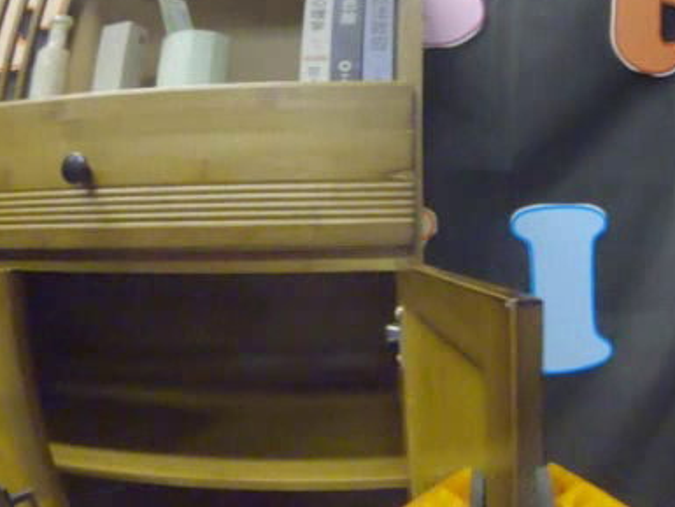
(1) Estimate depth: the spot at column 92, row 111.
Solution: 0.451 meters.
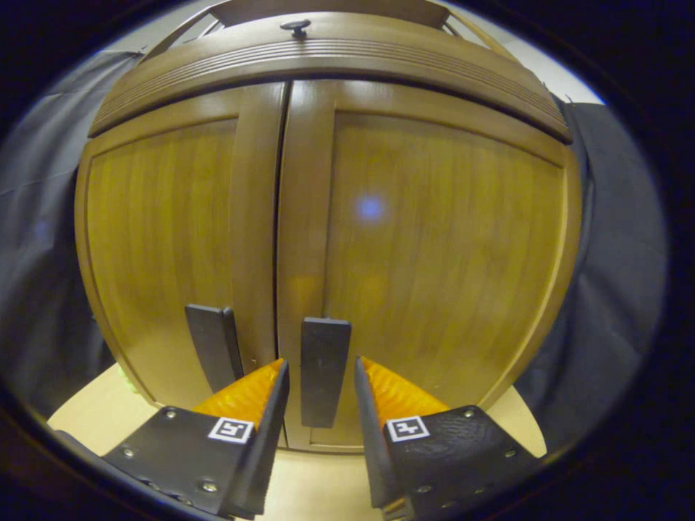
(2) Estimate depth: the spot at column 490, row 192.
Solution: 0.144 meters.
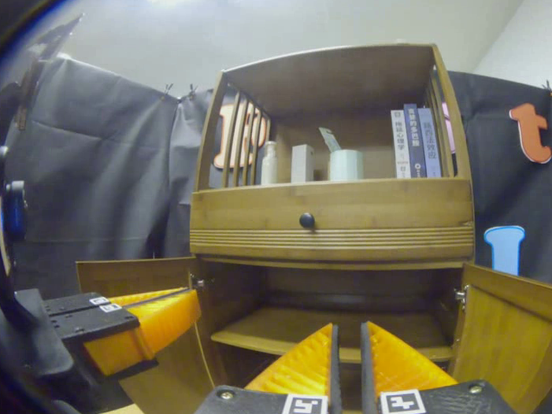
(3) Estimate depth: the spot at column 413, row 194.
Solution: 0.363 meters.
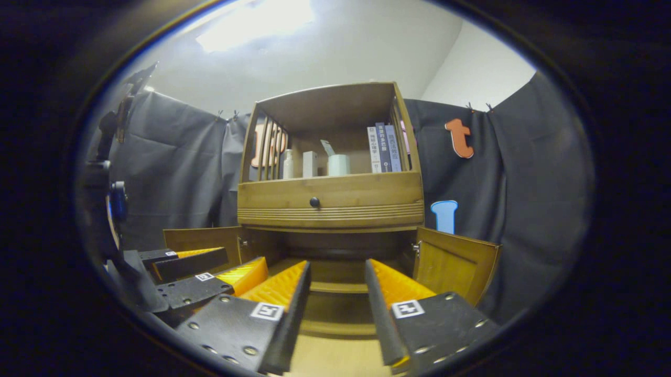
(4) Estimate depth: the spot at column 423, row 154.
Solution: 0.787 meters.
